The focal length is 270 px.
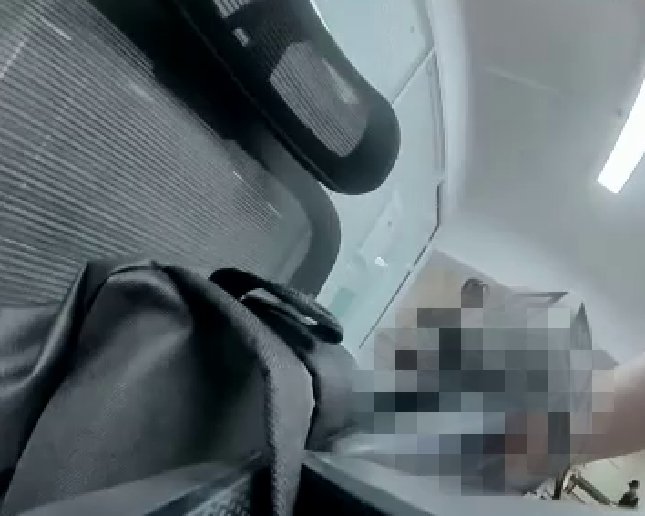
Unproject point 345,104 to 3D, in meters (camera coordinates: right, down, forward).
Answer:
(0.027, -0.166, 0.293)

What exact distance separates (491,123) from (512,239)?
1.232m

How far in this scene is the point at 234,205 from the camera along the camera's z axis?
281mm

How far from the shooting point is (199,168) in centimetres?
23.9

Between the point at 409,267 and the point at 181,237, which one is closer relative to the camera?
the point at 181,237

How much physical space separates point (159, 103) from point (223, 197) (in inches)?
4.17

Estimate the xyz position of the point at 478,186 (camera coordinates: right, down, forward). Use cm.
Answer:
(175.8, -85.1, 301.9)

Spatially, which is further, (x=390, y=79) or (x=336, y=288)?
(x=336, y=288)

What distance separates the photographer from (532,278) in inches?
101.94

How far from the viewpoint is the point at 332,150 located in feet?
0.978

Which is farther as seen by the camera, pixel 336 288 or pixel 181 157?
pixel 336 288

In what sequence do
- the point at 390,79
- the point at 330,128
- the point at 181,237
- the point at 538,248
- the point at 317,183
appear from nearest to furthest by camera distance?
the point at 181,237 → the point at 330,128 → the point at 317,183 → the point at 390,79 → the point at 538,248

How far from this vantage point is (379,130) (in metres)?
0.313

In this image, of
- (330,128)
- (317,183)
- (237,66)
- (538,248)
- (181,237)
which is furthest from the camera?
(538,248)

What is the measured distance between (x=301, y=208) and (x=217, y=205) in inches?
4.82

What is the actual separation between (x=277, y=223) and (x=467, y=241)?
306.1 cm

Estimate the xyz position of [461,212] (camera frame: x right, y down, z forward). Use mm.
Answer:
(1564, -550, 3047)

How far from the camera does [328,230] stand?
1.314 feet

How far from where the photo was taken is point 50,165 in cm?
13.7

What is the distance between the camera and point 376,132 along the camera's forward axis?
1.023 ft

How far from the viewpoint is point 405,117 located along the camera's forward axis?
1.375 meters

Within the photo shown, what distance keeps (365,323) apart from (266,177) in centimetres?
226.1

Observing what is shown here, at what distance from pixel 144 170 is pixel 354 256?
4.771ft
